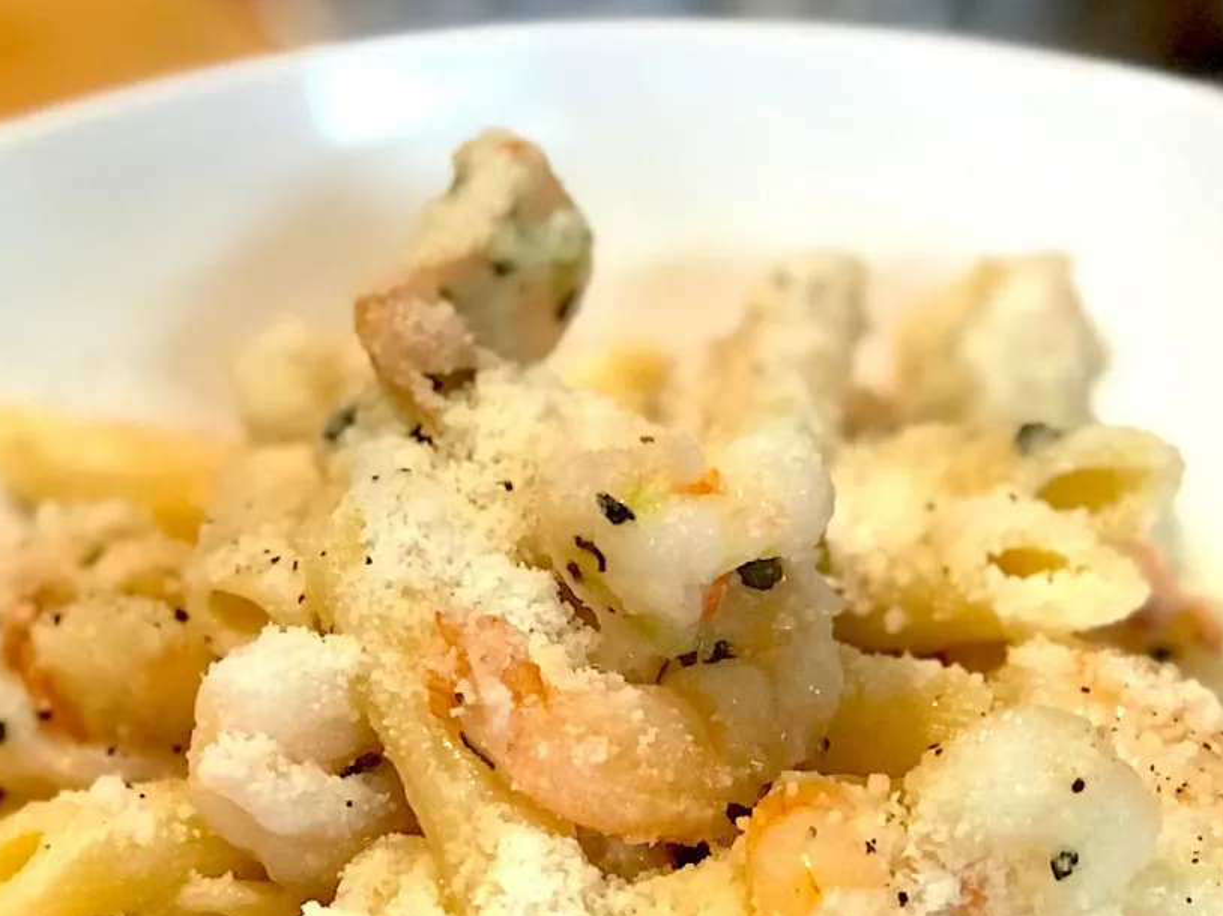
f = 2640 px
**Question:** how wide the cooked shrimp located at 607,601 is? Give it in centimetres. Tell me briefly.
**Answer:** Just about 3.9cm.

**Question:** Identify the one closer to the camera: the ridged penne noodle located at 472,820 or the penne pasta located at 99,461. Tell me briefly.
**Answer:** Looks like the ridged penne noodle.

**Question:** Give me the depth of the cooked shrimp located at 607,601. Give it in centimetres. Answer in a sentence.
**Answer:** It's roughly 23.7cm from the lens.

